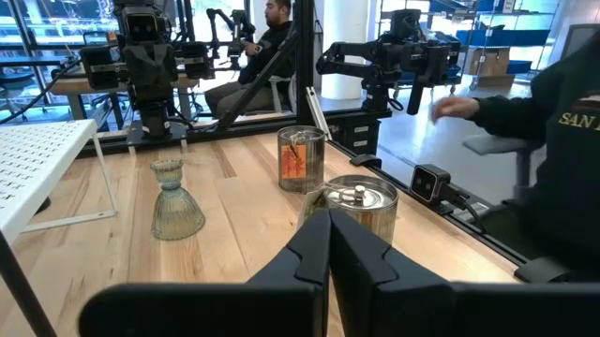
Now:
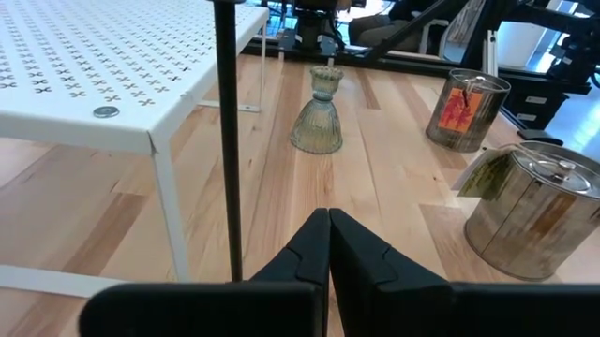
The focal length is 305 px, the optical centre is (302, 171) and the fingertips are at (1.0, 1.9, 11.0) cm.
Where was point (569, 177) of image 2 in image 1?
[365, 196]
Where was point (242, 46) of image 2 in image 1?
[66, 165]
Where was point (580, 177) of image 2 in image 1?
[373, 192]
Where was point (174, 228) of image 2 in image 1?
out of view
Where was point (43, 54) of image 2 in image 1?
out of view
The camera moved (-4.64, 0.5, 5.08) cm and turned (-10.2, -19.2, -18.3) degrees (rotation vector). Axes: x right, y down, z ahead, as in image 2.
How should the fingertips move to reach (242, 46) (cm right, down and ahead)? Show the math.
Same point in image 1: (66, 165)
Lens distortion: small, but the parallax is too slight for a reliable depth
Depth by eye ≈ 27.3 cm
Right of the camera = (x − centre x) × depth / focal length = (242 − 302) × 27.3 / 305 = -5.4 cm
Down from the camera = (y − centre y) × depth / focal length = (46 − 171) × 27.3 / 305 = -11.2 cm
Offset = (right, down, depth) − fingertips = (-5.4, -11.2, 27.3) − (1.0, 1.9, 11.0) = (-6.4, -13.1, 16.3) cm
Between the fingers? no
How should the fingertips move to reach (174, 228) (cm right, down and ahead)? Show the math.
Same point in image 1: out of view, so can't triangulate
Depth by eye ≈ 16.2 cm
Right of the camera = (x − centre x) × depth / focal length = (174 − 302) × 16.2 / 305 = -6.8 cm
Down from the camera = (y − centre y) × depth / focal length = (228 − 171) × 16.2 / 305 = 3.0 cm
Offset = (right, down, depth) − fingertips = (-6.8, 3.0, 16.2) − (1.0, 1.9, 11.0) = (-7.8, 1.1, 5.2) cm
Between the fingers? no
